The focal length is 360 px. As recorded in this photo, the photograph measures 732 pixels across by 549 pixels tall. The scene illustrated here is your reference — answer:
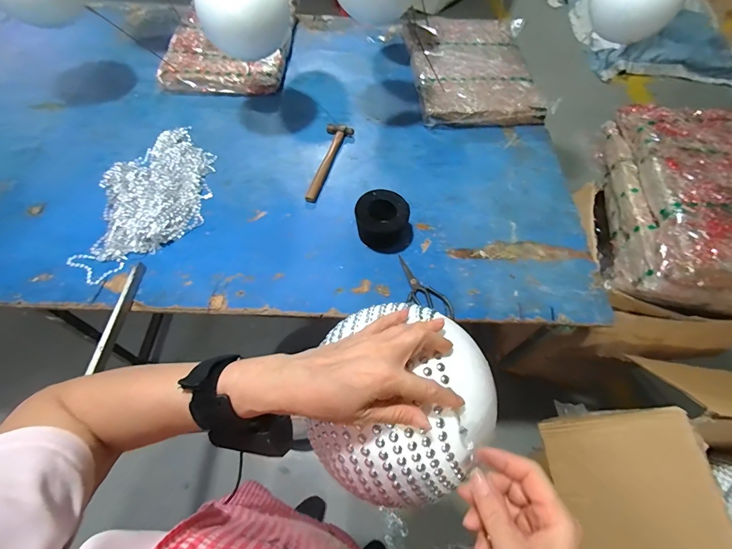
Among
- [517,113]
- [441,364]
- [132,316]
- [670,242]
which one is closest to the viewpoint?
[441,364]

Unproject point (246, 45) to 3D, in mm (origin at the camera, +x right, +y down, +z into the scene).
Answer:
(-275, -530, 842)

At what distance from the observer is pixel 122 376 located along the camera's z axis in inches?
12.18

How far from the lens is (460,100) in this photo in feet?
3.461

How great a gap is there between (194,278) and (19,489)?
1.982ft

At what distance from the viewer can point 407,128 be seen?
1070 millimetres

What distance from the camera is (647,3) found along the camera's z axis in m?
0.874

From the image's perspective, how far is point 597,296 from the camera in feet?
2.539

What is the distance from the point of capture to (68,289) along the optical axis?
771 millimetres

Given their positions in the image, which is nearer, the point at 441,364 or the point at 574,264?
the point at 441,364

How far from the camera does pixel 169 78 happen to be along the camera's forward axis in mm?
1120

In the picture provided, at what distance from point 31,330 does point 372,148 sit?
1.844 meters

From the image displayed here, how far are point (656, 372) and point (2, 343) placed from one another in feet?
8.054

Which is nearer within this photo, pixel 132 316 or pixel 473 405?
pixel 473 405

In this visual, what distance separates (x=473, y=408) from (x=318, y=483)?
1104mm

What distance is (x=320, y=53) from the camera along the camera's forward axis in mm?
1276

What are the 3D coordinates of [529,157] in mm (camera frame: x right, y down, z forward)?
(454, -325, 1012)

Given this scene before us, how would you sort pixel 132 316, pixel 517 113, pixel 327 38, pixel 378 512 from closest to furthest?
1. pixel 132 316
2. pixel 517 113
3. pixel 378 512
4. pixel 327 38

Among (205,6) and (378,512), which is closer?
(205,6)

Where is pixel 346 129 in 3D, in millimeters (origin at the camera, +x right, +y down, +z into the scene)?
(-54, -410, 1029)

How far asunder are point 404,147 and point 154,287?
0.721 metres

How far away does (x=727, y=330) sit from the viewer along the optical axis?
82.7cm

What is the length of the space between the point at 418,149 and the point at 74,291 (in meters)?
0.891
